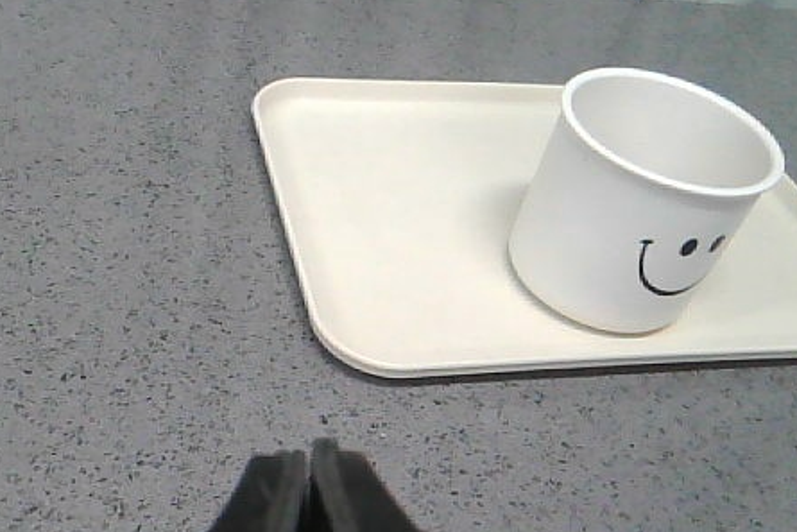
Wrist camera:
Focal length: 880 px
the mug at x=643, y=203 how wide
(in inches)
3.2 in
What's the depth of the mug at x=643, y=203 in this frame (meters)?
0.344 m
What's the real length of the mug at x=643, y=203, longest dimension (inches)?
4.6 in
